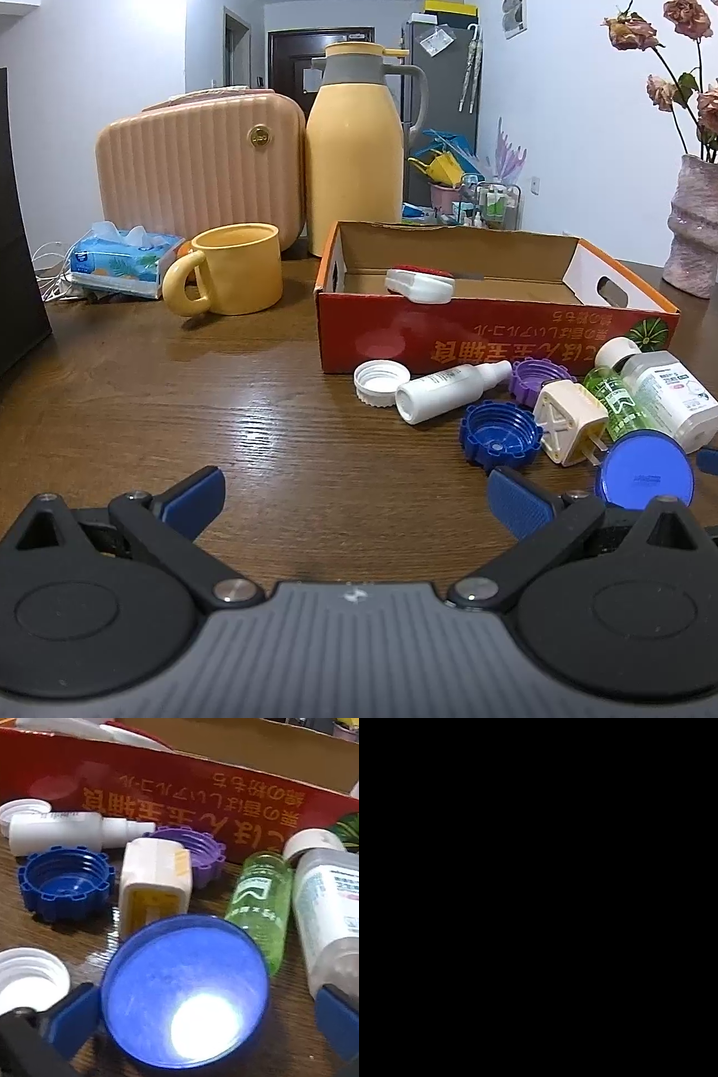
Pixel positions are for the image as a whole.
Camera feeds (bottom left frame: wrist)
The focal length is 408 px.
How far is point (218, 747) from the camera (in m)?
0.456
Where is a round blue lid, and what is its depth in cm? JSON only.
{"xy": [184, 995], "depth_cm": 13.1}
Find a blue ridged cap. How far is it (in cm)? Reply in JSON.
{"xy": [65, 882], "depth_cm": 22.4}
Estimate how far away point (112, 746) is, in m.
0.249
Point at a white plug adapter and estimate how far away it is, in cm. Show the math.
Pixel: (152, 884)
Endpoints: (119, 888), (192, 888)
Size in the image = 192 - 119 = 73 px
Actual size: about 3.3 cm
Distance = focal length * actual size / size in the image = 408 * 3.3 / 73 = 18.4 cm
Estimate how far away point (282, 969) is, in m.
0.204
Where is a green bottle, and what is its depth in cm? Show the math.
Pixel: (261, 904)
Endpoints: (226, 907), (289, 917)
Size in the image = sqrt((289 - 226)^2 + (917 - 907)^2) = 64 px
Actual size: about 3.2 cm
Distance = focal length * actual size / size in the image = 408 * 3.2 / 64 = 20.4 cm
